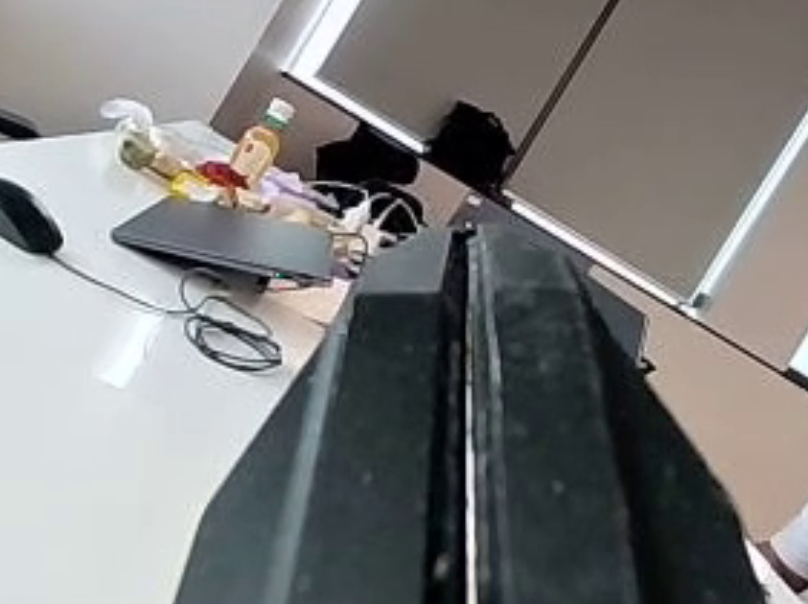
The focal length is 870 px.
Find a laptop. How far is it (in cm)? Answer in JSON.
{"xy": [251, 251], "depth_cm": 98.5}
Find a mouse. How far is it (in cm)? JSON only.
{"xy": [1, 205], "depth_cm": 74.7}
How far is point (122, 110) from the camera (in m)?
1.402
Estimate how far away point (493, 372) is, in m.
0.068
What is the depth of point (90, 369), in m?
0.603
